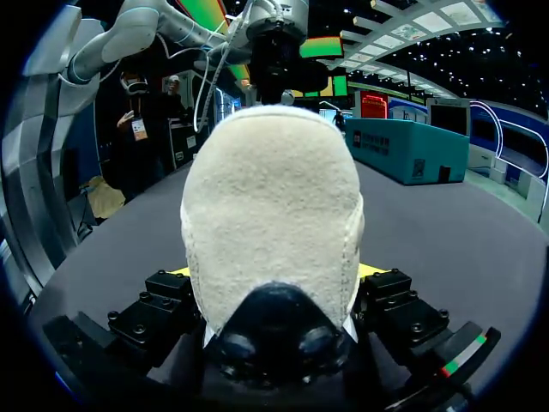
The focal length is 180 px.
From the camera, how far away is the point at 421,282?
109 millimetres

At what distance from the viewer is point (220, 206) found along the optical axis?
0.06 m

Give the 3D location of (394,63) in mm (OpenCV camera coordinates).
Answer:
(4424, -5108, 4462)

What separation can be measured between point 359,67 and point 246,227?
7.73m

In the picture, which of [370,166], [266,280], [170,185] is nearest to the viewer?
[266,280]

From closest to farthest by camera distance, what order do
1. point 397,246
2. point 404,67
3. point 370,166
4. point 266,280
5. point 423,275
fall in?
point 266,280
point 423,275
point 397,246
point 370,166
point 404,67

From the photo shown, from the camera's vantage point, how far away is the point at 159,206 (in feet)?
0.93

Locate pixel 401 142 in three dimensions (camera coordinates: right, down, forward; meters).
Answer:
(0.270, -0.122, 0.322)

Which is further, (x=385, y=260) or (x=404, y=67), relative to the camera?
(x=404, y=67)

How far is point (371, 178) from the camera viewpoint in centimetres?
37.9

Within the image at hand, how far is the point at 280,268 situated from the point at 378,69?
810.6 cm

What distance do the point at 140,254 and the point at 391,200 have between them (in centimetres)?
37.4

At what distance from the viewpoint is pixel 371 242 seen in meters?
0.17

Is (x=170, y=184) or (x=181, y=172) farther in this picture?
(x=181, y=172)

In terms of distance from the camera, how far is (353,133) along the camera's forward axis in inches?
21.84

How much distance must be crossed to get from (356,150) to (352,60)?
282.88 inches

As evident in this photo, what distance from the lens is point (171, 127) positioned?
1659 millimetres

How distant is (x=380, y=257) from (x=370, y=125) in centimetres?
42.6

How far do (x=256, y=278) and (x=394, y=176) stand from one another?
426 mm

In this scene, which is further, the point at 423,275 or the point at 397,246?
the point at 397,246

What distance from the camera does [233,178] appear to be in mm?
55

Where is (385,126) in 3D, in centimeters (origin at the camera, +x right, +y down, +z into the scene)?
(26.5, -17.6, 37.0)

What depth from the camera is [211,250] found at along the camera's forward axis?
2.18 inches
